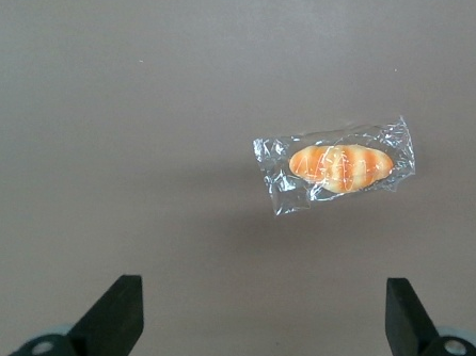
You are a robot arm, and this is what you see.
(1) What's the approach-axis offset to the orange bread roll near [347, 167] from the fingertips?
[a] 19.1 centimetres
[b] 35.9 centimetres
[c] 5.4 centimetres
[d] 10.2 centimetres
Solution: b
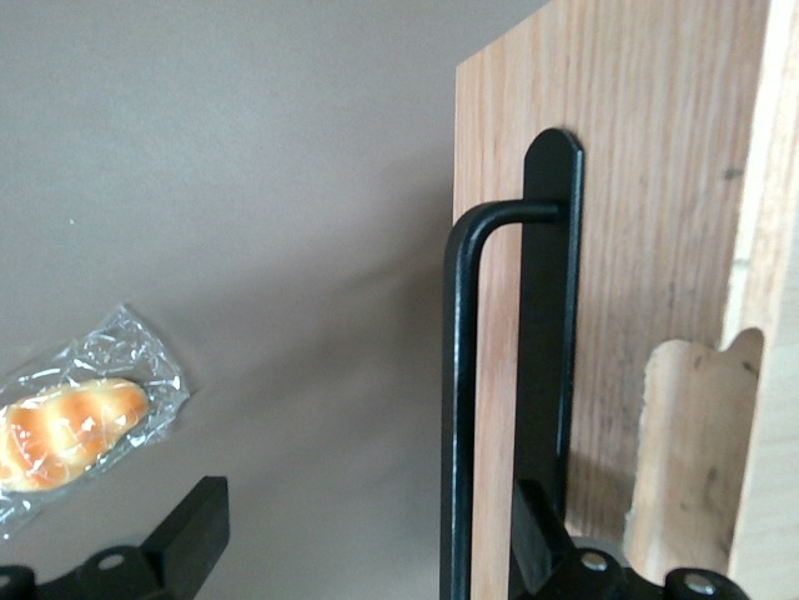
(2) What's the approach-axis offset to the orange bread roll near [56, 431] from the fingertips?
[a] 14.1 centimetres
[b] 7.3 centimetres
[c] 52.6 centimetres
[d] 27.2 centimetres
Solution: a
